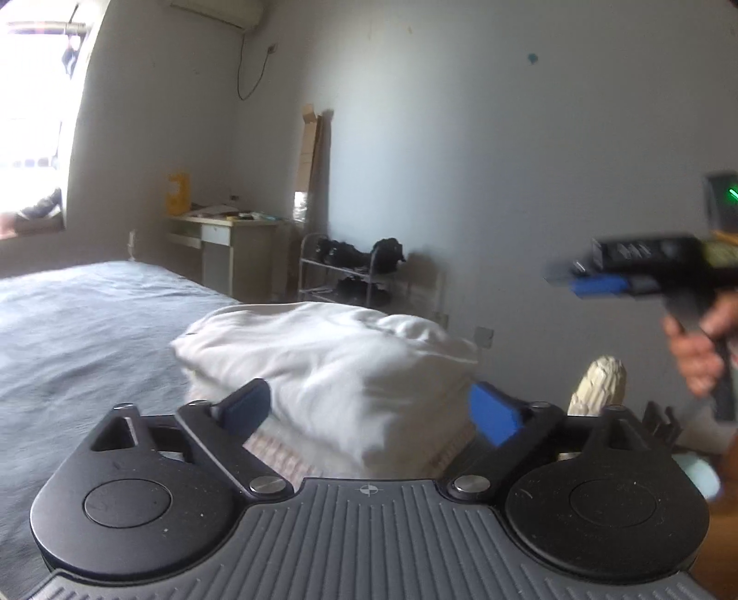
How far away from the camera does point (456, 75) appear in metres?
1.314

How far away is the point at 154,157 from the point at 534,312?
7.493 ft

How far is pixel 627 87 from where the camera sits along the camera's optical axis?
910 millimetres

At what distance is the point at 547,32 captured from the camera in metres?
1.024

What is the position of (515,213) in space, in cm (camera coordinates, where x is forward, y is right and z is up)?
(131.4, 59.9, 37.8)

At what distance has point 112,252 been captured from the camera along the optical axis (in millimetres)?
1666

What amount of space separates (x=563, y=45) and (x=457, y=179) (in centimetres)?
83.8

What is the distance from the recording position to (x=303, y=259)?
1663 millimetres

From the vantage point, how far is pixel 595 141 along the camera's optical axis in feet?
3.476

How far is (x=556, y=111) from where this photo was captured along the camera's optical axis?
3.668 ft

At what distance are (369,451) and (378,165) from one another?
1617mm

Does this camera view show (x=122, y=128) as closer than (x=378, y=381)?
No

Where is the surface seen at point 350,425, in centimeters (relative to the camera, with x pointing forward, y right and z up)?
(20.6, -1.2, -7.4)

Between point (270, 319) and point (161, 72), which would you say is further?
point (161, 72)

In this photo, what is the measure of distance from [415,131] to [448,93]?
24.6cm

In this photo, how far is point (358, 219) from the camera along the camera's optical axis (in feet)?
5.670

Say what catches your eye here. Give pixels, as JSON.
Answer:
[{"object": "wrinkled grey-blue bed", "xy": [69, 323]}]

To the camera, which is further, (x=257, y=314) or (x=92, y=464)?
(x=257, y=314)
